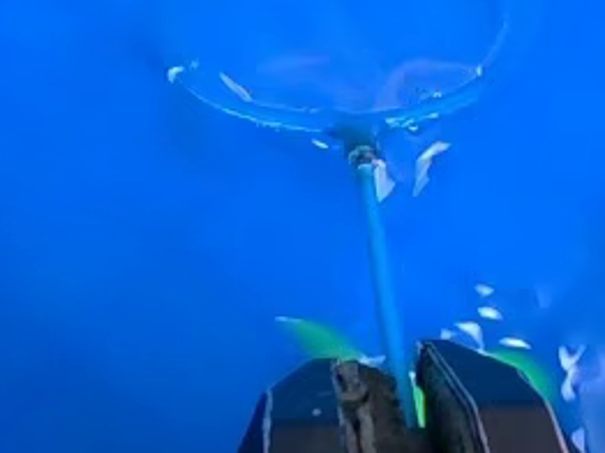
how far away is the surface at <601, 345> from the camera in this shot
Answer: 15.7cm
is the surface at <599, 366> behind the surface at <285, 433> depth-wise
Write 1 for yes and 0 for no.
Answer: 1
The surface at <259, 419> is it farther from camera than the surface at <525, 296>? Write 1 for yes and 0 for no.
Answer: 0
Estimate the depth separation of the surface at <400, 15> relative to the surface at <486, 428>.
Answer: 11.4cm
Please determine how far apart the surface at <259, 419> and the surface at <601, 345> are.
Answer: 10.1cm
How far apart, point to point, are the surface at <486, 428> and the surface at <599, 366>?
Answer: 9.5cm
